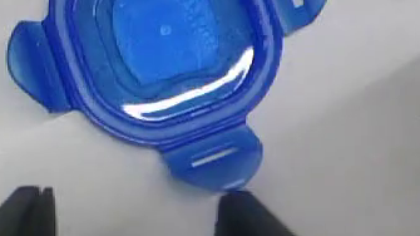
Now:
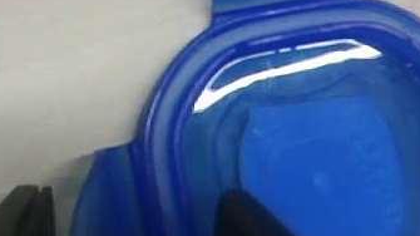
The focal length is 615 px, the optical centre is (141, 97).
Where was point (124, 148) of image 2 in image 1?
[39, 23]
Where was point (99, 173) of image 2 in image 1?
[23, 36]
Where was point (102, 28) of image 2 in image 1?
out of view
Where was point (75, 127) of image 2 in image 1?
[9, 16]
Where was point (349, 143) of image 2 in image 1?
[179, 3]
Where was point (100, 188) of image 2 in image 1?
[25, 44]
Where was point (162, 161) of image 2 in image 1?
[62, 26]
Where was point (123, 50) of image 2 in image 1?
out of view
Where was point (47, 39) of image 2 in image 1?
out of view
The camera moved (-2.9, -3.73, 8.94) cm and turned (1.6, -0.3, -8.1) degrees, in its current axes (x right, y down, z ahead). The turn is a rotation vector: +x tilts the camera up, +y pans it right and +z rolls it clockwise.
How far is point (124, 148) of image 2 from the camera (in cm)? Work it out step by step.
In image 1: (39, 23)
Lens distortion: small
Corrected for the turn = (39, 23) rotated by (-1.6, 0.3, 8.1) degrees = (53, 27)
Disparity in y = 27 − 148 = -121 px
Pixels from centre = 27 − 97 = -70 px
Depth = (focal length × move down − pixels from centre × move ahead) / disparity = (615 × (-3.73) − (-70) × 8.94) / (-121) = (-2293.95 − (-625.8)) / (-121) = -1668.15 / (-121) = 13.8 cm
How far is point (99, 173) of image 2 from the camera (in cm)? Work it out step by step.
In image 1: (23, 36)
Lens distortion: small
Corrected for the turn = (23, 36) rotated by (-1.6, 0.3, 8.1) degrees = (35, 38)
Disparity in y = 38 − 173 = -135 px
Pixels from centre = 38 − 97 = -59 px
Depth = (focal length × move down − pixels from centre × move ahead) / disparity = (615 × (-3.73) − (-59) × 8.94) / (-135) = (-2293.95 − (-527.46)) / (-135) = -1766.49 / (-135) = 13.1 cm
